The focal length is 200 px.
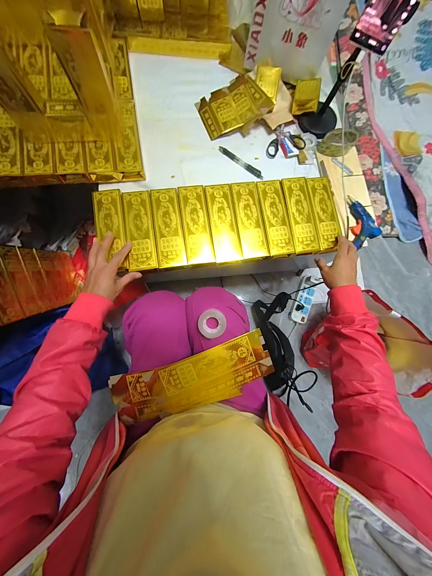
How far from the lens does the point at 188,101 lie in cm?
57.1

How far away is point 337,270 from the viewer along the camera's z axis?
44.3cm

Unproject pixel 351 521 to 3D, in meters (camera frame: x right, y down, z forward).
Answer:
(0.109, 0.187, 0.163)

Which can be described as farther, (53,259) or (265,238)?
(53,259)

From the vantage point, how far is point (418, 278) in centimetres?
94.0

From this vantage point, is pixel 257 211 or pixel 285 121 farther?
pixel 285 121

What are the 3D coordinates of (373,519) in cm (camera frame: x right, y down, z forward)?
(12.7, 18.6, 16.4)

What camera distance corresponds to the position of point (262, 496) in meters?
0.197

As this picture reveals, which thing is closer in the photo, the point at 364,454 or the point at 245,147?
the point at 364,454

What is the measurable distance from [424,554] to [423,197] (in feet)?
3.908

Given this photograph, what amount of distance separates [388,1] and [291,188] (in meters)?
0.304

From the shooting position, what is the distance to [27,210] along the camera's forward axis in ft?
2.386

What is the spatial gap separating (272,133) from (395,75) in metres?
1.034

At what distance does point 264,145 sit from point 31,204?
32.83 inches

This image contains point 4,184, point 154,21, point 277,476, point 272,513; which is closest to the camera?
point 272,513

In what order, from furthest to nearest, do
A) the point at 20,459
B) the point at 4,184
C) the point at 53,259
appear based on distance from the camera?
the point at 53,259 → the point at 4,184 → the point at 20,459

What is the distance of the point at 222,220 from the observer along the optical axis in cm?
48.9

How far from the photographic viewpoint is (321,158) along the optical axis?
56.6cm

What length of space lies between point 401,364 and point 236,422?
760 mm

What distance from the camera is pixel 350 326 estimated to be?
37.9 cm

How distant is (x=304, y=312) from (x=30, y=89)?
988 mm

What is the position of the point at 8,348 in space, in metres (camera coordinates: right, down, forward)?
(-0.631, 0.184, 0.619)

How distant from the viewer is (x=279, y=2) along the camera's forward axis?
448 mm
